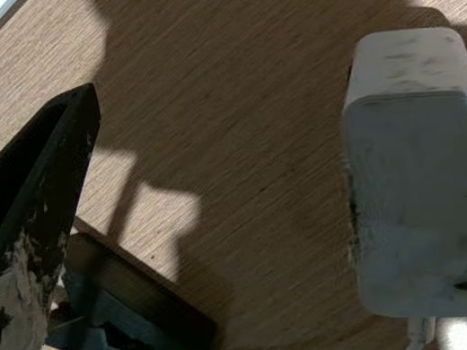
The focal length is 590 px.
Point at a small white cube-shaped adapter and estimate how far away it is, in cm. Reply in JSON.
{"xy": [415, 117], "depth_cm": 11.0}
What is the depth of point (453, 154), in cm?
11.1
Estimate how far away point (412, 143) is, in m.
0.112
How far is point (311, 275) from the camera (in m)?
0.176
